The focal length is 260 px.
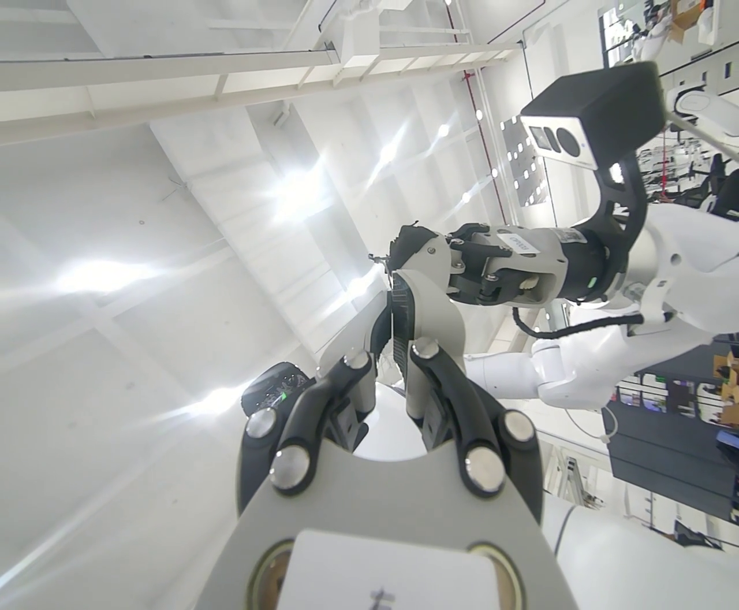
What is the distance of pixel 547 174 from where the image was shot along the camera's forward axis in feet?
18.710

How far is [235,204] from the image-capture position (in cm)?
247.7

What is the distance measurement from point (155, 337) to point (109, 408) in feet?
1.933

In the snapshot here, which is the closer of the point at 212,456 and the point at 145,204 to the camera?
the point at 145,204

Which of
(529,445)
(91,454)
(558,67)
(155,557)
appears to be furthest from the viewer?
(558,67)

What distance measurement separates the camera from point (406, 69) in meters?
3.748

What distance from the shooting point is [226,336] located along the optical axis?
2.611 m

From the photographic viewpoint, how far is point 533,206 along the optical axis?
244.67 inches

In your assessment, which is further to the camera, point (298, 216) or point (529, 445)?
point (298, 216)

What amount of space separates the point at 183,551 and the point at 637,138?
12.853 ft

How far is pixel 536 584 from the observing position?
48 mm

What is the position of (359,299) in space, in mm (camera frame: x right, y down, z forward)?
(-460, 203, 3678)

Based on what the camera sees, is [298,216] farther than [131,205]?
Yes

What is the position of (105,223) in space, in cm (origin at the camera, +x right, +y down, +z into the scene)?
(-225.2, -48.7, 202.1)

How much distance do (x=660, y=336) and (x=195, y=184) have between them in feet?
9.803

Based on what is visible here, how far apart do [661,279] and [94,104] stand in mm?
2929

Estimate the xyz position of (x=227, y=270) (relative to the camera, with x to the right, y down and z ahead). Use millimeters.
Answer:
(-1676, -154, 2607)

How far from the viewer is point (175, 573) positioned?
2306 millimetres

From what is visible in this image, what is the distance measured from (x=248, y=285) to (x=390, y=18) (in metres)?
4.304

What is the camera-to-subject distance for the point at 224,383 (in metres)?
2.570

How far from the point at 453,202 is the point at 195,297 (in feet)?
14.518

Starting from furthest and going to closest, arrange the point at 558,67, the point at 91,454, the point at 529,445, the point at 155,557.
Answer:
the point at 558,67 → the point at 155,557 → the point at 91,454 → the point at 529,445

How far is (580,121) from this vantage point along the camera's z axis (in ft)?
0.429
